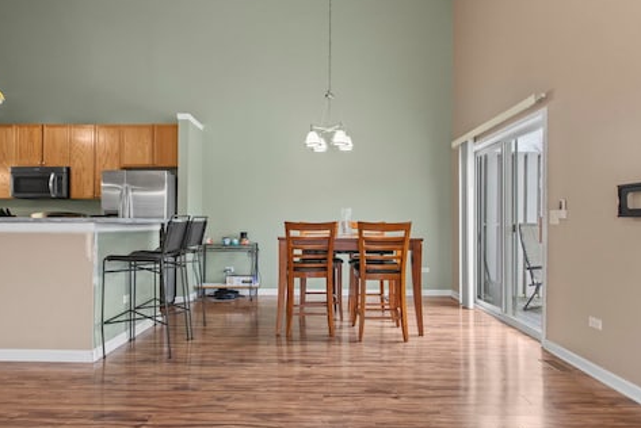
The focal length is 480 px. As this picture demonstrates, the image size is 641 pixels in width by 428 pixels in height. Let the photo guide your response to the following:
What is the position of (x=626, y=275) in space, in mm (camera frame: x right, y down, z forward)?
(1836, 373, 2934)

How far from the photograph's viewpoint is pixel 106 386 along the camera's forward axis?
290 cm

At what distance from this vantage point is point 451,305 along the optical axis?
235 inches

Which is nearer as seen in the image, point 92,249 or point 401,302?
point 92,249

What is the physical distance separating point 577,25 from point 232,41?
4552 mm

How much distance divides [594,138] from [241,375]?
2838 millimetres

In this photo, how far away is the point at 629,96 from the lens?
2.93 m

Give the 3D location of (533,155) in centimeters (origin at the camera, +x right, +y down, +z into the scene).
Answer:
(250, -69, 577)

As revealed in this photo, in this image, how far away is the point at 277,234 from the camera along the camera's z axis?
21.8 ft

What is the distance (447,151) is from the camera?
6699mm

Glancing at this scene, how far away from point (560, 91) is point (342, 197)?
337cm

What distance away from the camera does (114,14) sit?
6.67 meters

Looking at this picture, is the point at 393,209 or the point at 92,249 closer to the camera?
the point at 92,249

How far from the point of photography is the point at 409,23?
6.75m

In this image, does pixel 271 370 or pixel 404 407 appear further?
pixel 271 370

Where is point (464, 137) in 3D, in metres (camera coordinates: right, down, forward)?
(1.75, -0.93, 5.96)

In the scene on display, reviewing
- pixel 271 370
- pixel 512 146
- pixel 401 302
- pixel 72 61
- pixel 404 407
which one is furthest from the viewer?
pixel 72 61

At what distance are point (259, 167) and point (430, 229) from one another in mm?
2496

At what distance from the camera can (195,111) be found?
262 inches

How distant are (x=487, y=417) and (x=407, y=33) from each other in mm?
5551

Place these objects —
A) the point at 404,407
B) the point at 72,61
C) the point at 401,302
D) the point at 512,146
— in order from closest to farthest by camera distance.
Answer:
the point at 404,407 < the point at 401,302 < the point at 512,146 < the point at 72,61

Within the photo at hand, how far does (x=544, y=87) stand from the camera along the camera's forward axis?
4.00m

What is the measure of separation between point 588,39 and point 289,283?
292 centimetres
